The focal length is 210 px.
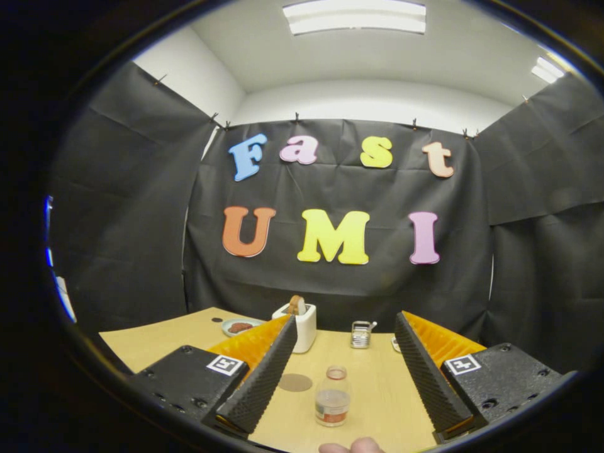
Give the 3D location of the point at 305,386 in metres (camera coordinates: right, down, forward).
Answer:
(-0.024, 0.461, 0.369)

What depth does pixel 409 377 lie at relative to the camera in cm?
35.1

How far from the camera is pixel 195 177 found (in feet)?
4.37

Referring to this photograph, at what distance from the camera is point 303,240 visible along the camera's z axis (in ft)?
3.40

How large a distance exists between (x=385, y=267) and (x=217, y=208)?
1.06 metres

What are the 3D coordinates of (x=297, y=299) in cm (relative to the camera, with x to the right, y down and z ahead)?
(-2.3, 28.7, 67.3)

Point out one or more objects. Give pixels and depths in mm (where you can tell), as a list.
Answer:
- round brown coaster (295, 382): 390 mm
- desk (378, 384): 351 mm
- small dish (240, 326): 719 mm
- white box-shaped holder (304, 324): 590 mm
- bottle (333, 396)
- ribbed cup (361, 335): 610 mm

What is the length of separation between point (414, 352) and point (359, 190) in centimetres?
103.8

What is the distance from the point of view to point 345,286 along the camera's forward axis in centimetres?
91.6

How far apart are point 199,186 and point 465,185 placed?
1.70m

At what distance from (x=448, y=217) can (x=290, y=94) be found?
1770mm

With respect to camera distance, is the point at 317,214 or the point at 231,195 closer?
the point at 317,214

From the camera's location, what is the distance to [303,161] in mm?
1169

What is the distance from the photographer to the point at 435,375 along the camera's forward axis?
0.05 metres

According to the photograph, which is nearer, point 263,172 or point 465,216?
point 465,216

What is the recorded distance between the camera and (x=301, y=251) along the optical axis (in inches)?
40.11

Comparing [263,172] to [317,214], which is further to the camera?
[263,172]

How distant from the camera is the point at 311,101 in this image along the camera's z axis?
1.44 m
